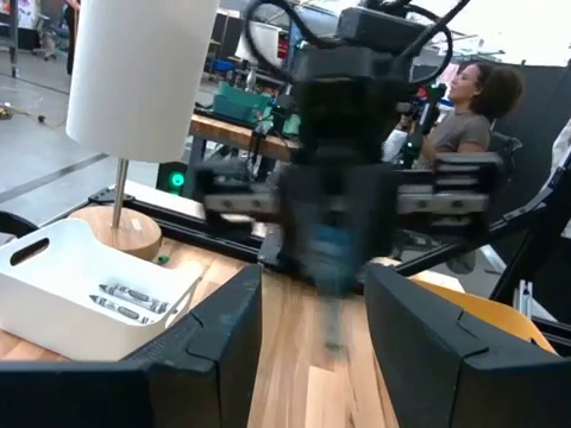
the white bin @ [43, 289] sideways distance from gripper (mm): left 240
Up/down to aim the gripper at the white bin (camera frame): down
